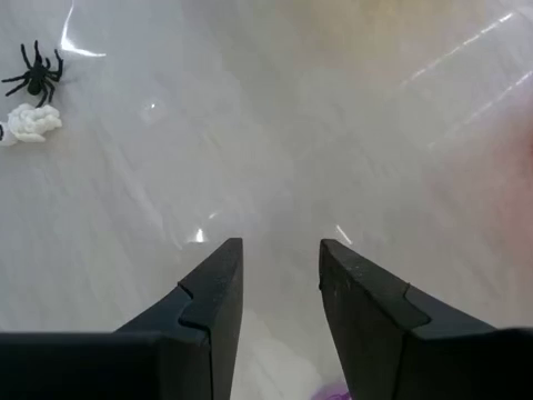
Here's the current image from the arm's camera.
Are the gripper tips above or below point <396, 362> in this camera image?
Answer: above
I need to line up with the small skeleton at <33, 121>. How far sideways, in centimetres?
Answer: 12.1 centimetres left
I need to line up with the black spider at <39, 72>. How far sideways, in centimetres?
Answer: 12.3 centimetres left
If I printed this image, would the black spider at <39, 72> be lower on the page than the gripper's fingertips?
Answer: no
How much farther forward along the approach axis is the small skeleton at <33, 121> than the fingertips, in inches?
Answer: 3.3 inches
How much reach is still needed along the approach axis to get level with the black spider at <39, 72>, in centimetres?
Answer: 10.2 centimetres
